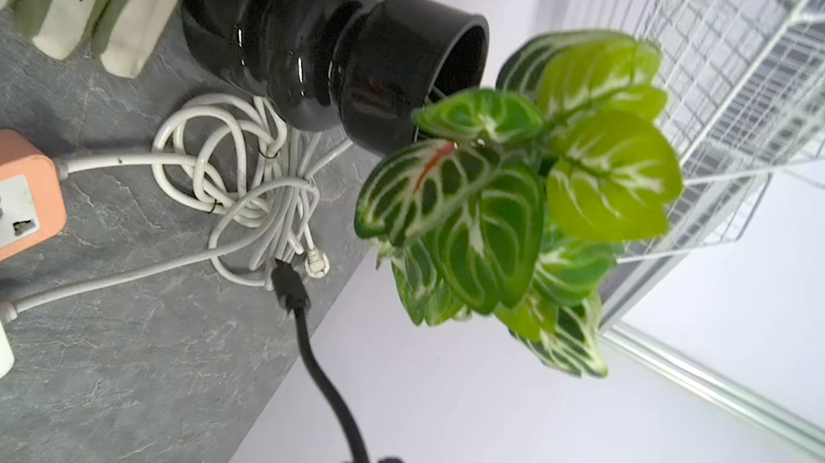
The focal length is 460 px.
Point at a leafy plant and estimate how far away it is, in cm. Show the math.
Pixel: (500, 211)
Opposite edges: (418, 142), (665, 231)
Apparent span = √((665 - 418)² + (231 - 142)²) = 263 px
Actual span ≈ 9.7 cm
Depth = focal length × actual span / apparent span = 460 × 9.7 / 263 = 17.0 cm
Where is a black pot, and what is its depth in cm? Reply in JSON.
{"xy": [290, 27], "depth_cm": 26.1}
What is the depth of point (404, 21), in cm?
24.1
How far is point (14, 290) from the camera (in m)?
0.282
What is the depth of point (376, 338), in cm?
81.0
